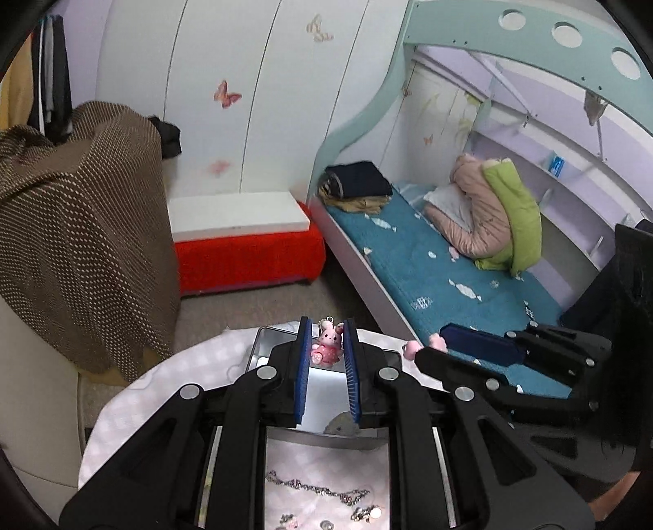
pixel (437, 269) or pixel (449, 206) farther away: pixel (449, 206)
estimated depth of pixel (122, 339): 0.43 m
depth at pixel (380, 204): 1.23 m
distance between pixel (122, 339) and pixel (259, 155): 0.98 m
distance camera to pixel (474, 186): 1.08 m
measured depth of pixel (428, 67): 1.02 m
